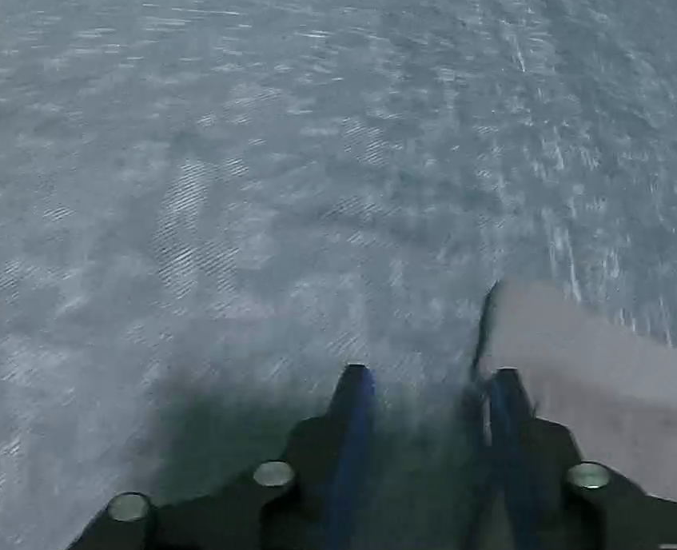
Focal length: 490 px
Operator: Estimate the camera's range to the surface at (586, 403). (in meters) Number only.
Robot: 0.147
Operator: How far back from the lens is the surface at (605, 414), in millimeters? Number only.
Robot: 146
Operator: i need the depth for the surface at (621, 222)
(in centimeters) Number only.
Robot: 19.7
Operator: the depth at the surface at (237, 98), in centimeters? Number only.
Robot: 17.8
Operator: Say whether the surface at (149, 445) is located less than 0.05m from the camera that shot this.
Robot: no
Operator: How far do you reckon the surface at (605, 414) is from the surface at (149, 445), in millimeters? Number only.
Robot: 143
